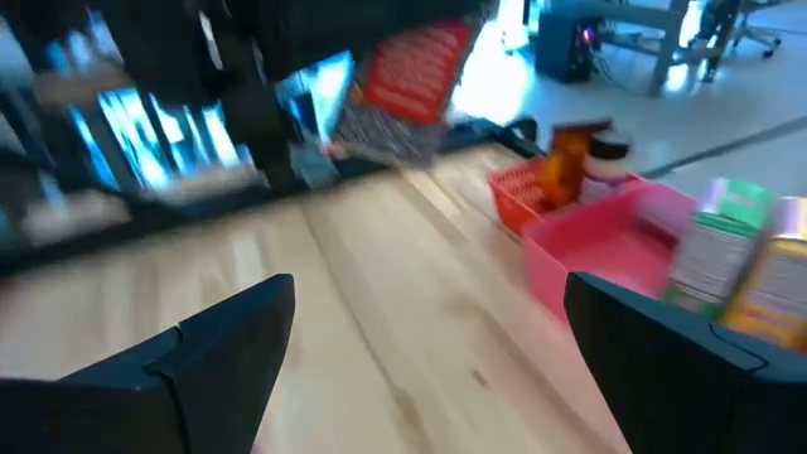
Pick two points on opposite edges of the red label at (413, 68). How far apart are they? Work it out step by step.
Physical size: about 3.2 cm
Endpoints: (396, 115), (429, 27)
Size in pixels = sqrt((429 - 396)^2 + (115 - 27)^2) = 94 px
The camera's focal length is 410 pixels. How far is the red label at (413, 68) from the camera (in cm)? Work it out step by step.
Distance = focal length * physical size / size in pixels = 410 * 3.2 / 94 = 14.0 cm
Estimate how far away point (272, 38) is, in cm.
11.9
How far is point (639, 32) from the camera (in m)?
3.026
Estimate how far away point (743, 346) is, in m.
0.066
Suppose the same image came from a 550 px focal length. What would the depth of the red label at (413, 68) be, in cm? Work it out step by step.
Distance = focal length * physical size / size in pixels = 550 * 3.2 / 94 = 18.7 cm
